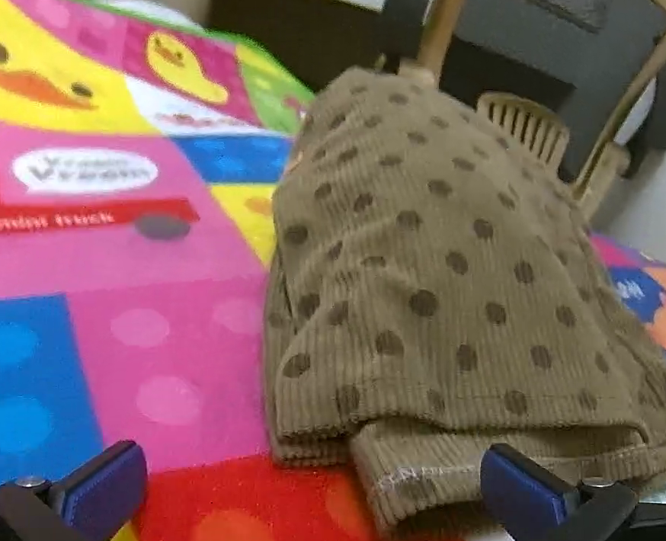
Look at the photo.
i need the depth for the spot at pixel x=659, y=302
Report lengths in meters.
0.407
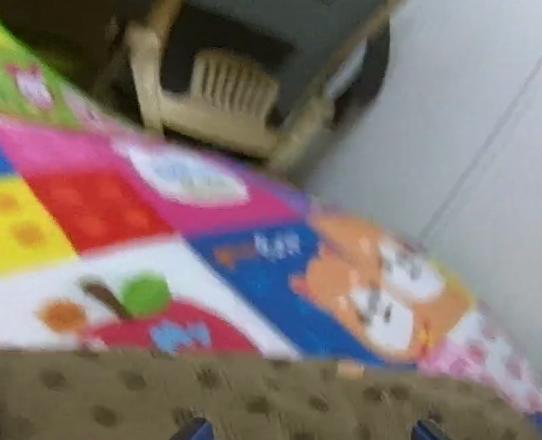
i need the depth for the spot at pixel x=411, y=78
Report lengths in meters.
1.018
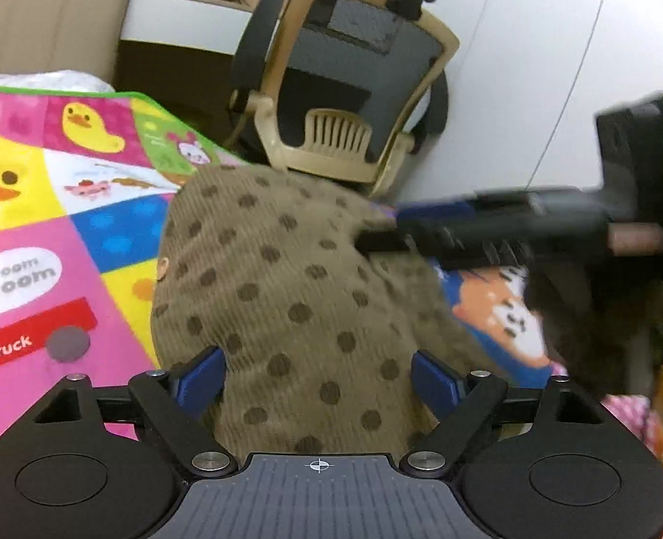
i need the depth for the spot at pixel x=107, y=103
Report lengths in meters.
0.486
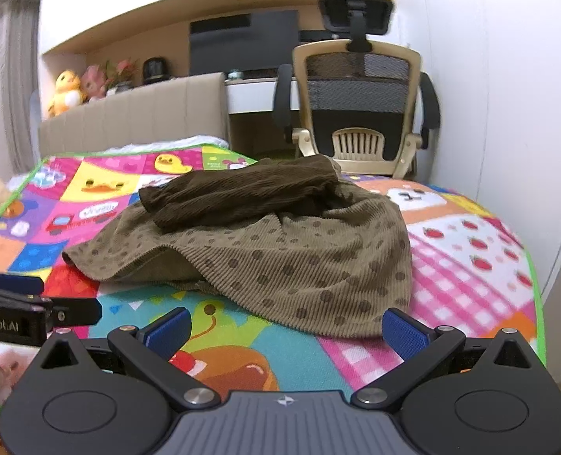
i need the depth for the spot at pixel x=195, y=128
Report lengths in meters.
1.328
